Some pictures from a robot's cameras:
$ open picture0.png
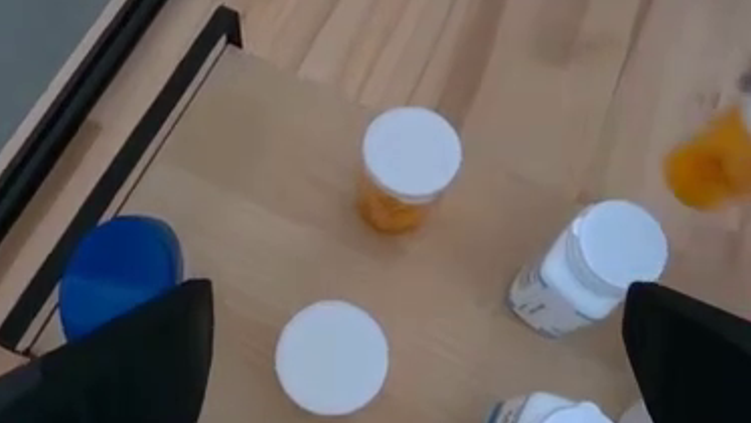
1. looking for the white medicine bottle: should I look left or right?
Right
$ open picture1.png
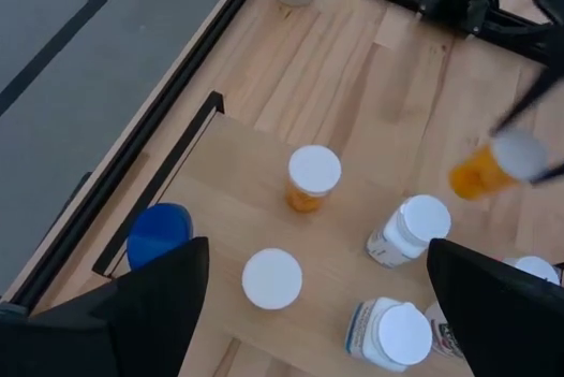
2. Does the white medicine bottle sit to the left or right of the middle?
Right
